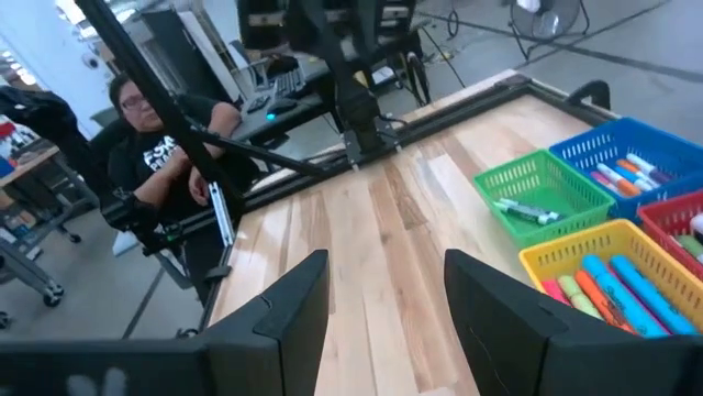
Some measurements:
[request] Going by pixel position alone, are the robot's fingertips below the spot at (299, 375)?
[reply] no
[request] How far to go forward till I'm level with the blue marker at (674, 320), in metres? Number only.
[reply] 0.145
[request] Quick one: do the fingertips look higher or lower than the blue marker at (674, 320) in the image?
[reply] higher
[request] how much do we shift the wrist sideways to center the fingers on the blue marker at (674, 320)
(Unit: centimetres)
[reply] right by 26.0
